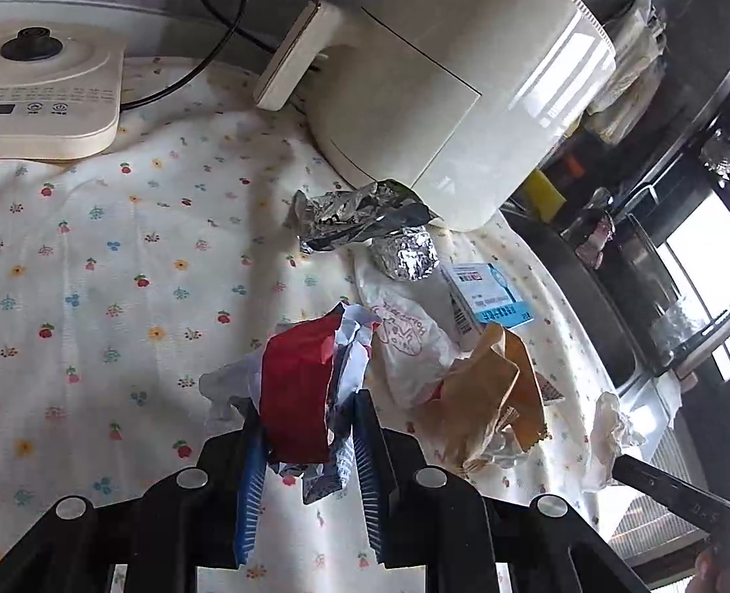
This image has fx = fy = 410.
<question>Give the depth of the medicine box at column 486, row 294 relative to the camera.</question>
<answer>Approximately 0.312 m.</answer>
<question>what is distance of the surface at column 233, row 297 to the camera</question>
<answer>Looks like 0.208 m.</answer>
<question>Tell me the distance between the camera and the surface at column 456, row 528.</question>
<answer>Maybe 0.065 m.</answer>
<question>Camera-wise, the surface at column 390, row 220 or the surface at column 264, row 525, which is closer?</question>
<answer>I'd say the surface at column 264, row 525.</answer>
<question>Give me the depth of the surface at column 96, row 253.</question>
<answer>Estimated at 0.172 m.</answer>
<question>I'm trying to tell which is farther from the camera, the surface at column 117, row 146 or the cream air fryer at column 454, row 77.</question>
<answer>The farther one is the cream air fryer at column 454, row 77.</answer>
<question>Estimate how far from the lens the surface at column 284, row 139 is.</question>
<answer>The surface at column 284, row 139 sits about 0.320 m away.</answer>
